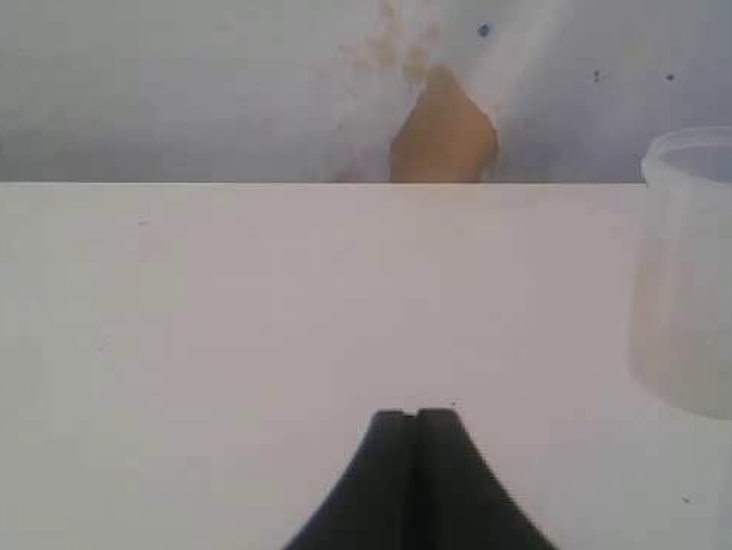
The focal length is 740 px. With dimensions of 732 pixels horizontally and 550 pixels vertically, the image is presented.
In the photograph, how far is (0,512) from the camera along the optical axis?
1.237 feet

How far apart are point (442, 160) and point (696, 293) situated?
0.37m

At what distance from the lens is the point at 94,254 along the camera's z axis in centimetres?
57.5

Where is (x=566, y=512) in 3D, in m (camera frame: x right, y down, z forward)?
(0.098, 0.116, 0.363)

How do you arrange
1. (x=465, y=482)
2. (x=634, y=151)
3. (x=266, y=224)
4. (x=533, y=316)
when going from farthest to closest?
(x=634, y=151) → (x=266, y=224) → (x=533, y=316) → (x=465, y=482)

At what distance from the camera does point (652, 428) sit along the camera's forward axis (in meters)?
0.41

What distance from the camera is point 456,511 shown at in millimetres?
88

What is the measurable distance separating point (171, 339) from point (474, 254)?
23.3 centimetres

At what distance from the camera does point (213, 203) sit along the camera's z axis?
0.65m

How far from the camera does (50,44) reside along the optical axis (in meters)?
0.66

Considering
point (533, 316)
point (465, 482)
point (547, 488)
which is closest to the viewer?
point (465, 482)

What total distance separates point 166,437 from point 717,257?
0.30 m

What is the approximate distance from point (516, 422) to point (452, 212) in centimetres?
26.3

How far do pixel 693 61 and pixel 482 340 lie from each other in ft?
1.22

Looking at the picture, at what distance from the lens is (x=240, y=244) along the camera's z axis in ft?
1.92

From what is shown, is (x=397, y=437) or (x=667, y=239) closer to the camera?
(x=397, y=437)

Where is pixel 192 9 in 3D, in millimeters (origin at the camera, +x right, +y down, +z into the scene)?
(-147, -225, 635)

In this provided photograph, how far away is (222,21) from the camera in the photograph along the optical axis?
64.2cm

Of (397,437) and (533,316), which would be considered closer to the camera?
(397,437)

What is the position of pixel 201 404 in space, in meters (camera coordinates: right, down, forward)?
(-0.093, 0.073, 0.432)

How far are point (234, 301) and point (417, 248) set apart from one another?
0.15 m

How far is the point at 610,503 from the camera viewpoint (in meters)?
0.37
